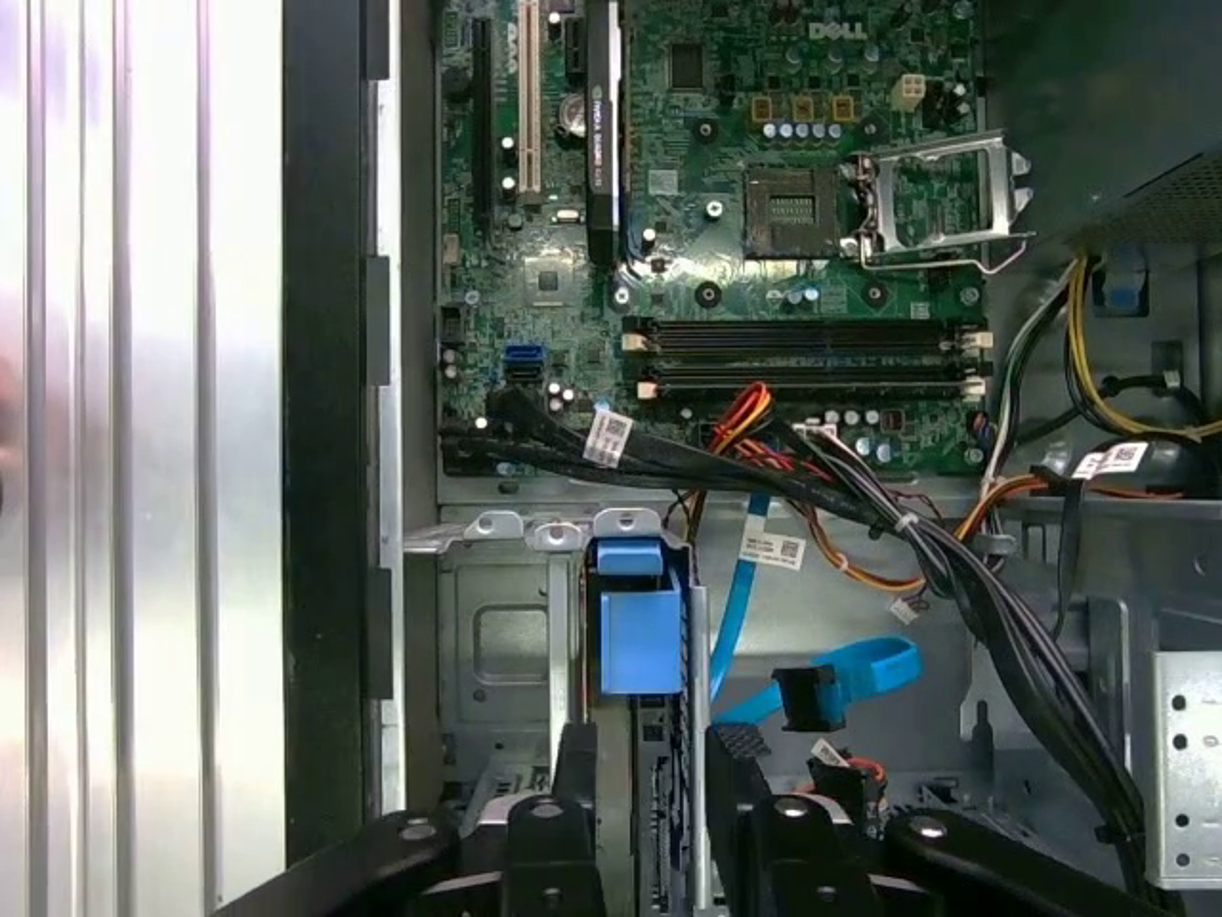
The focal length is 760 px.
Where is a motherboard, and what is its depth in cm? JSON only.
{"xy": [684, 220], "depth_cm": 33.9}
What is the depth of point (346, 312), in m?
0.179
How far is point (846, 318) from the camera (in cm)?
33.8
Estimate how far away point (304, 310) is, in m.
0.178
